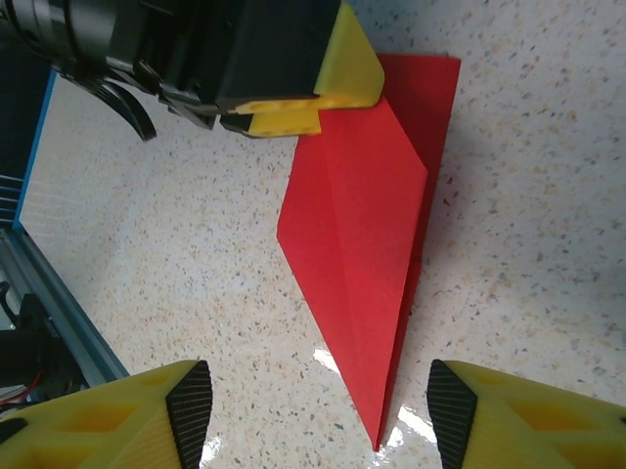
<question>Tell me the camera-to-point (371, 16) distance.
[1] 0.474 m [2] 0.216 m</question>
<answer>[2] 0.216 m</answer>
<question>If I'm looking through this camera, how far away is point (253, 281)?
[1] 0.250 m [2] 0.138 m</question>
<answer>[1] 0.250 m</answer>
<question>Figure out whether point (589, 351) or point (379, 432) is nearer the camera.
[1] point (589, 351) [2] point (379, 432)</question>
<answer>[1] point (589, 351)</answer>
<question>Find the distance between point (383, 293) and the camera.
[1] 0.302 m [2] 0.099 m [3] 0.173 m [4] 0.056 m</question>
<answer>[3] 0.173 m</answer>
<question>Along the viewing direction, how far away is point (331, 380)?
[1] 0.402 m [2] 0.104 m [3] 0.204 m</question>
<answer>[3] 0.204 m</answer>
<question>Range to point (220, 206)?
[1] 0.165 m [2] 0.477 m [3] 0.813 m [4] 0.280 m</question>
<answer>[4] 0.280 m</answer>
